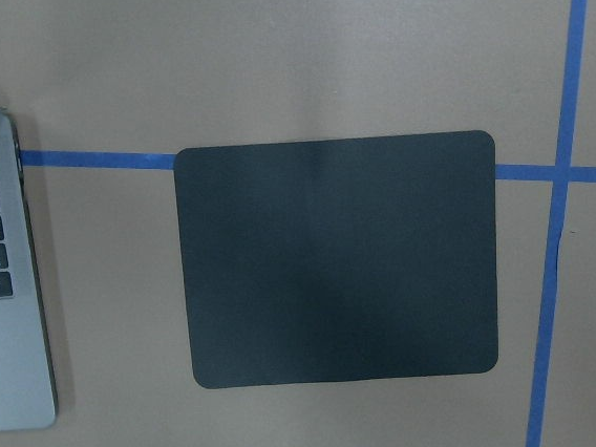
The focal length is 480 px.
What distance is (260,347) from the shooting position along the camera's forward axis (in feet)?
1.096

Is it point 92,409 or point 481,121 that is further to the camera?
point 92,409

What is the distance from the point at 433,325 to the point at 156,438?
209 mm

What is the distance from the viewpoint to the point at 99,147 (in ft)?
1.031

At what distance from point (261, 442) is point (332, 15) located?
29.2 centimetres

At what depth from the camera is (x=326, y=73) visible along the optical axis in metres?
0.305

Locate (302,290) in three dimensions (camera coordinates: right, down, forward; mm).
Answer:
(3, 45, 327)

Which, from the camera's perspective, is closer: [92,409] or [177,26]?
[177,26]

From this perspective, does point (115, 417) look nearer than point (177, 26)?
No

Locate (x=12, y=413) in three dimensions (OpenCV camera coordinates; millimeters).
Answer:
(-196, 130, 335)

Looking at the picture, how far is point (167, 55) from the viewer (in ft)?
0.999

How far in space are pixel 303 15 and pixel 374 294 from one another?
0.612 feet

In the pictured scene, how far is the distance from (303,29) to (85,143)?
158 millimetres

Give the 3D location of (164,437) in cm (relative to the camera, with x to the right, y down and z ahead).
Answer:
(-9.4, 15.1, 34.6)

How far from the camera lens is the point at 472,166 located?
0.313m

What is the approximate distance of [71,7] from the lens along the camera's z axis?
301 mm

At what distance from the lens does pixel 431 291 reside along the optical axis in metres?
0.326

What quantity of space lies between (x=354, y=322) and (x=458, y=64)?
18.2cm

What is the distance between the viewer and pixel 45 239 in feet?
1.063

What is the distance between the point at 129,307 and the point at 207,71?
0.543 feet

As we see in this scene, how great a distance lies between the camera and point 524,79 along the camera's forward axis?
0.305 meters
